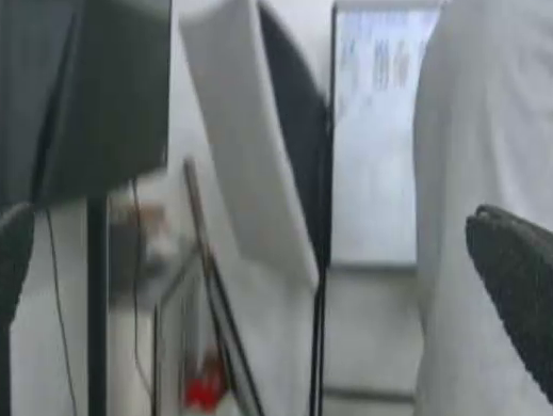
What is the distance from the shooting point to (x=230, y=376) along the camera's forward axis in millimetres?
2533

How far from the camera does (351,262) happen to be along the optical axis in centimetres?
257.8

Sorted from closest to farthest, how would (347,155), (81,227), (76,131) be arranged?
(76,131)
(81,227)
(347,155)

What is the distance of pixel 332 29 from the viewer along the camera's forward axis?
246.5cm

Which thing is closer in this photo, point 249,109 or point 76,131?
point 76,131

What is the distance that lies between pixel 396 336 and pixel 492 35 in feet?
7.056

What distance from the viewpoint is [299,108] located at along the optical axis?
5.300ft

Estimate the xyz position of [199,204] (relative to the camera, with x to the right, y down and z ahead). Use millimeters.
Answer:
(-400, -16, 2660)

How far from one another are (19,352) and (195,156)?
71.13 inches

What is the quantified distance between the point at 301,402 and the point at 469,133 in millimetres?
2201

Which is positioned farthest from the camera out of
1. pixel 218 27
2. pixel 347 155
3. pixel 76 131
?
pixel 347 155

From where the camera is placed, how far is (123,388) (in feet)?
5.193

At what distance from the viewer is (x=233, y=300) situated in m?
2.776

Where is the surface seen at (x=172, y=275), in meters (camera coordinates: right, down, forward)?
(-0.416, 0.201, 2.023)

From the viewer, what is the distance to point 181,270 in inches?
84.89

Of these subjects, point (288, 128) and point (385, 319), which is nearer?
point (288, 128)

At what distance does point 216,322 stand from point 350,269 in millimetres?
715

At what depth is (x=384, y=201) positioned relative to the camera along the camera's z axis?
2.570 meters

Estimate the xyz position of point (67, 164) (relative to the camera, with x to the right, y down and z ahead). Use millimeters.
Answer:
(-302, -48, 717)

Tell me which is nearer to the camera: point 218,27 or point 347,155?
point 218,27

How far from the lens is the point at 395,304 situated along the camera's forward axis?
277.7 centimetres

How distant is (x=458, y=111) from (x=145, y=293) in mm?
1260

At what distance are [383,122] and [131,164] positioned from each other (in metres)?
1.688
